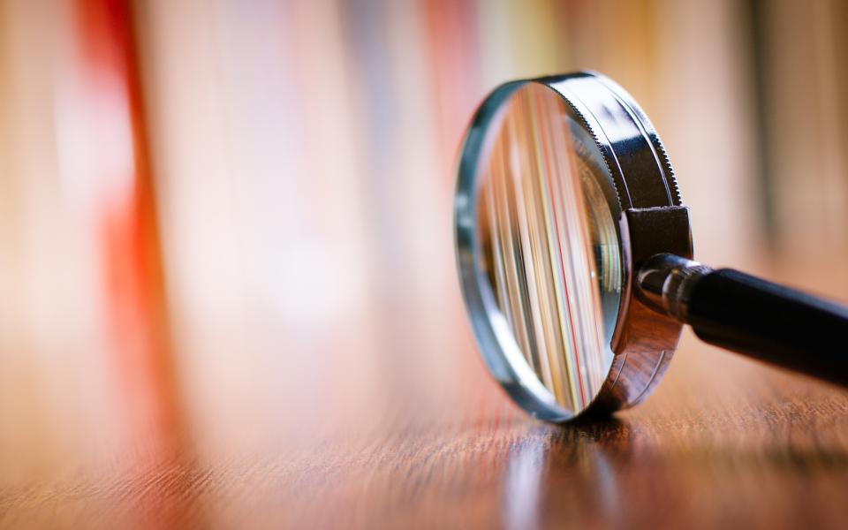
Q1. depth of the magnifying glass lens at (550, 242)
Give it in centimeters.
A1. 25.9 centimeters

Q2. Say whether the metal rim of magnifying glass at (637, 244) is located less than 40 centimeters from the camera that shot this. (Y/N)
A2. Y

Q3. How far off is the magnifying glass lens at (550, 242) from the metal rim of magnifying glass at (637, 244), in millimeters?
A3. 31 millimeters

